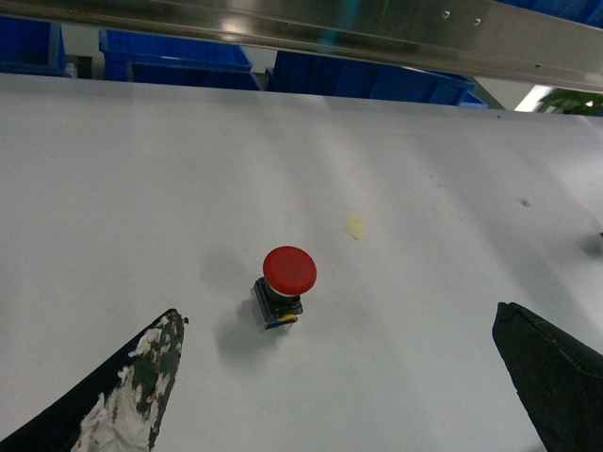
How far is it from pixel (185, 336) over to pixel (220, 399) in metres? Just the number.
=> 0.053
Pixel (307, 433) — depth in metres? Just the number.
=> 0.272
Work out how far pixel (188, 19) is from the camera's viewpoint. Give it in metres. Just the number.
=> 0.384
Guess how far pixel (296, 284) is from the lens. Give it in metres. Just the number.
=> 0.257
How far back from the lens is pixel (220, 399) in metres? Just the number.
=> 0.268
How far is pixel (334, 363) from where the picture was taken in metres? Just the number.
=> 0.311
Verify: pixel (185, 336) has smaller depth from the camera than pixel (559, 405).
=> Nope.
